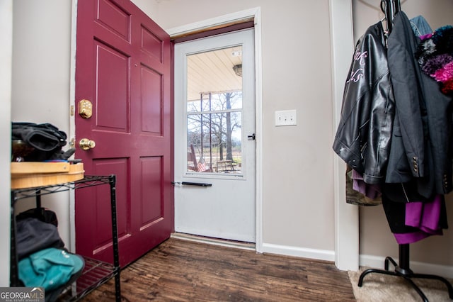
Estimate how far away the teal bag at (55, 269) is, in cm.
62.2
